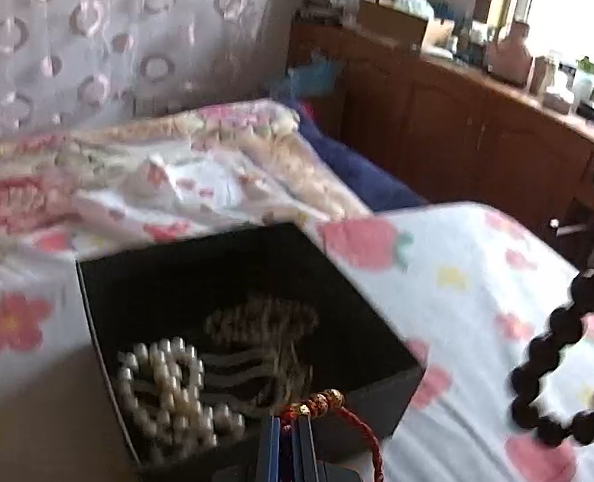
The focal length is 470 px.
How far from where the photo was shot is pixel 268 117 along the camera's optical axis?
128.8 cm

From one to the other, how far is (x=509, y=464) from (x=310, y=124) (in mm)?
1239

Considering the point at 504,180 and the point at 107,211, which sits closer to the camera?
the point at 107,211

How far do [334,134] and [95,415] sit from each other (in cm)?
181.6

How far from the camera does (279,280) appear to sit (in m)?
0.280

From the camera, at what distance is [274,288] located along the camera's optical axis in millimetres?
282

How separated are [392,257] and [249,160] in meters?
0.795

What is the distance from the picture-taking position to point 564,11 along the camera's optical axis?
150.3 centimetres

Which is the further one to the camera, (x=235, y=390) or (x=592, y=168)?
(x=592, y=168)

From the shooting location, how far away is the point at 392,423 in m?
0.205

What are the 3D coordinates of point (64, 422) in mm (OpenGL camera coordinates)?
(-114, -85, -198)

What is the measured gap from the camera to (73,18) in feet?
5.067

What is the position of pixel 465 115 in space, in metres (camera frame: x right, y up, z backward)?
(0.547, 0.425, -1.445)

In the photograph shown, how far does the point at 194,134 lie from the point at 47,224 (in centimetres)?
51.8

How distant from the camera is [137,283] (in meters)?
0.235

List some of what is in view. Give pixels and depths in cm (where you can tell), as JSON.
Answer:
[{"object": "pearl strand", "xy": [172, 389]}, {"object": "black box", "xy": [394, 381], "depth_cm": 17.9}, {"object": "red cord bracelet", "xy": [367, 446]}]

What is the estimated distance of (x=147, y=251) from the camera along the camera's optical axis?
0.764 ft

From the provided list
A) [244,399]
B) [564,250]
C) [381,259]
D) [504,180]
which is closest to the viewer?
[244,399]
